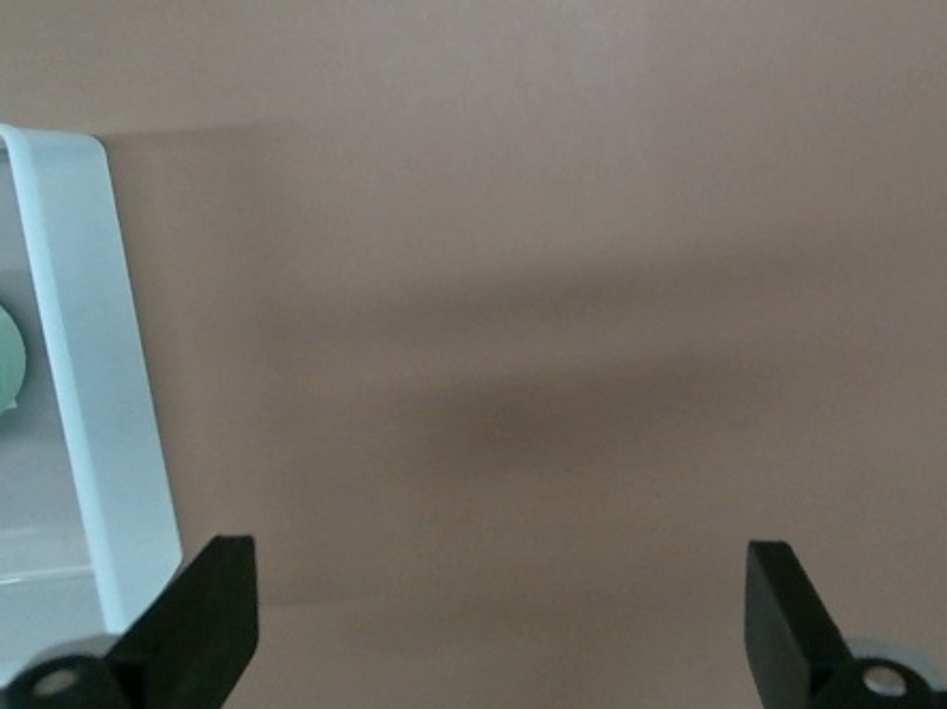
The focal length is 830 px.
[INFO] the bin at (84, 359) left-right relation to gripper: left
